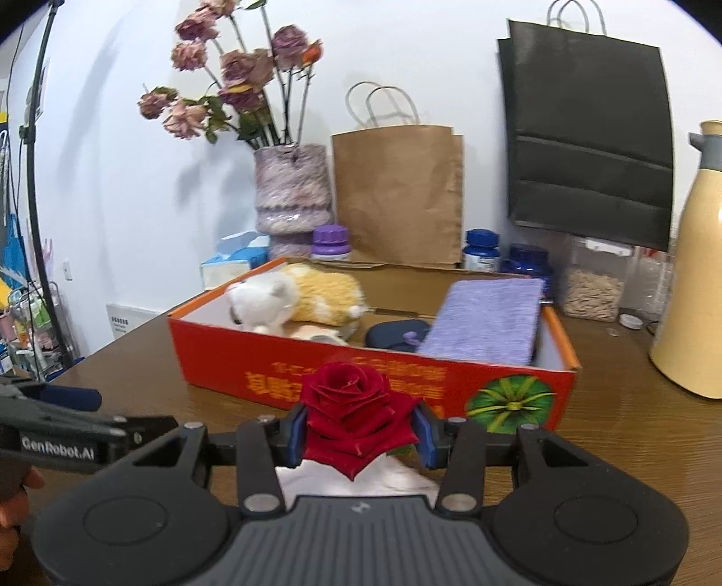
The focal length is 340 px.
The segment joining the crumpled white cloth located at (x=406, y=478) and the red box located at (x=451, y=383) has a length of 2.5 inches.
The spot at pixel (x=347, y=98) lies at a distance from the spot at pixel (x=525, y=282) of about 17.9 inches.
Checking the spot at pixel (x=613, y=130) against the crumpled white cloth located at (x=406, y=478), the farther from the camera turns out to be the spot at pixel (x=613, y=130).
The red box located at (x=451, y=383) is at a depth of 7.9 inches.
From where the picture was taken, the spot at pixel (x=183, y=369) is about 11.2 inches away.
